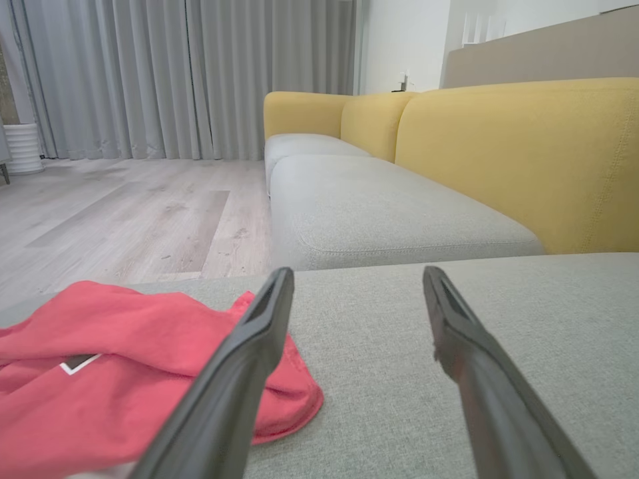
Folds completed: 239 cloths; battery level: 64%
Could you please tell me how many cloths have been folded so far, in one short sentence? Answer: So far, 239 cloths have been folded.
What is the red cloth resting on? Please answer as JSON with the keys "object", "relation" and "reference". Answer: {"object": "red cloth", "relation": "on", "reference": "grey sofa seat"}
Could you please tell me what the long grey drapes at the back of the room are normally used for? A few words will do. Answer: Covering a window
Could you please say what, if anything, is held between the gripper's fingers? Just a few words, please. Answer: Nothing, it's empty
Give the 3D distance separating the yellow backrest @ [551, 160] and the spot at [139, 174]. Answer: 2.8 m.
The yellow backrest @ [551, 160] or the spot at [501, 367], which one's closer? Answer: The spot at [501, 367].
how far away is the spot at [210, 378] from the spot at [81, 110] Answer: 4.0 m.
